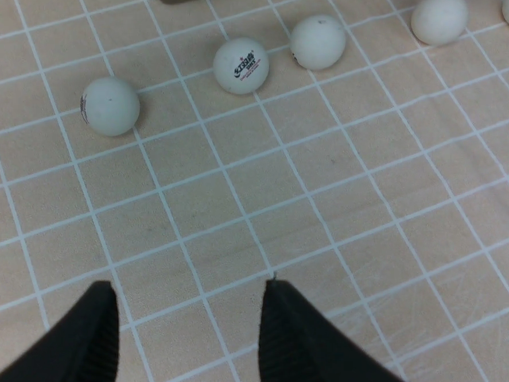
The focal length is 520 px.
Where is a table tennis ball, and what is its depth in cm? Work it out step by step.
Pixel: (111, 103)
Edge pixels: (89, 84), (131, 127)
Span in pixels = sqrt((131 - 89)^2 + (127 - 84)^2) = 60 px
True span ≈ 3.9 cm
Depth = focal length * true span / span in pixels = 520 * 3.9 / 60 = 33.8 cm
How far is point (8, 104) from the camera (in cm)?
37.4
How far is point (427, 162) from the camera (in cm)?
37.7
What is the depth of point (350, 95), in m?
0.395
